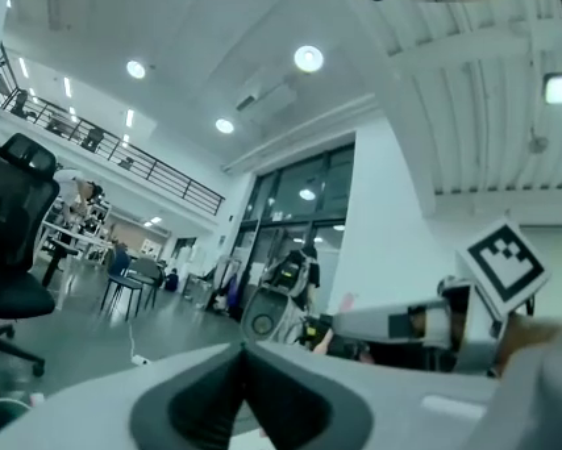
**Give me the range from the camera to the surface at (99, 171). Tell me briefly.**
Its depth is about 12.4 ft.

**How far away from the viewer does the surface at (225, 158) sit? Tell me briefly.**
I'd estimate 21.8 ft.

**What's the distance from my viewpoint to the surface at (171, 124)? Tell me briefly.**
Depth: 18.1 ft.

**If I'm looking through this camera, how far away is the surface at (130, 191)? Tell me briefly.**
It's about 14.5 ft away.

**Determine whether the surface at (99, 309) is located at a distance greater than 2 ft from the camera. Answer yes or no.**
yes

